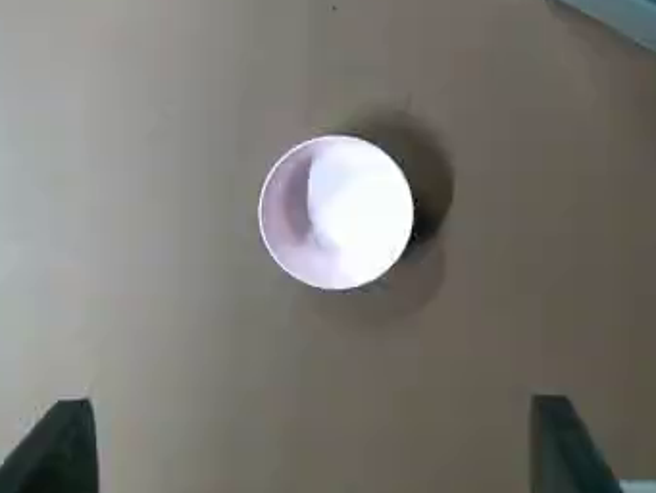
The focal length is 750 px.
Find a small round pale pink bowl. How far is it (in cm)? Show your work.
Location: (329, 264)
Edges: (258, 212), (412, 212)
Span in pixels = 412 - 258 = 154 px
Actual span ≈ 12.1 cm
Distance = focal length × actual span / span in pixels = 750 × 12.1 / 154 = 58.9 cm
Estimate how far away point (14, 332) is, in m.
0.625
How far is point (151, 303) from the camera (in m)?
0.622
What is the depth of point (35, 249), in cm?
61.8
